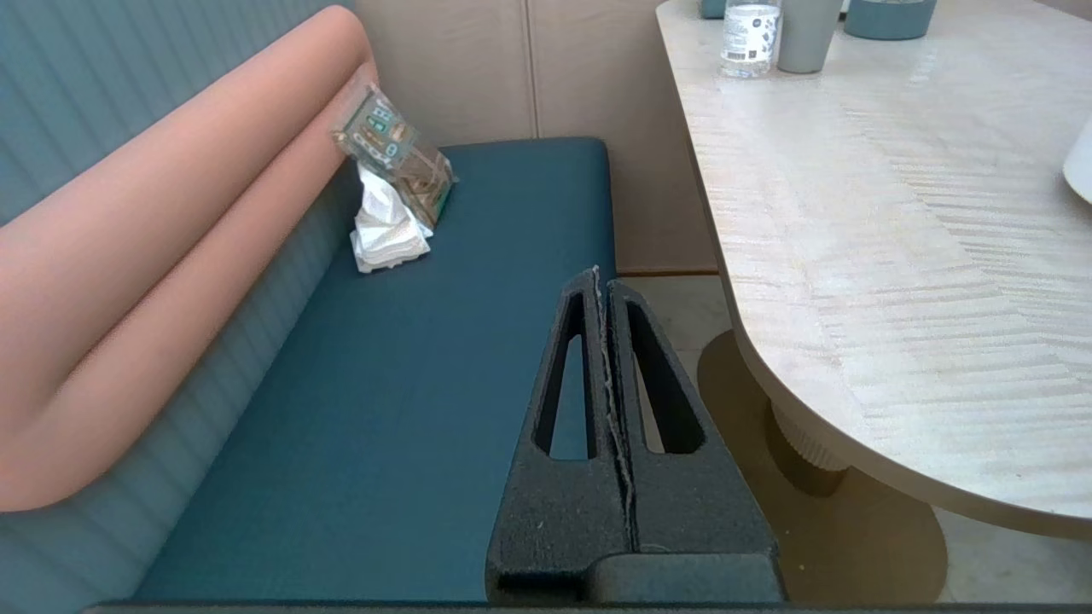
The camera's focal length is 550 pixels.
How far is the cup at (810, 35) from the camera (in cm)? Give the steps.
Physical size: about 6.6 cm
Edges: (781, 33), (831, 37)
Size in the image = sqrt((831 - 781)^2 + (37 - 33)^2) = 50 px
Depth = focal length * physical size / size in the image = 550 * 6.6 / 50 = 72.6 cm
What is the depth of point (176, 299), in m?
0.63
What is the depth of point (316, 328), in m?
0.93
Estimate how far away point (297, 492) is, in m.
0.69
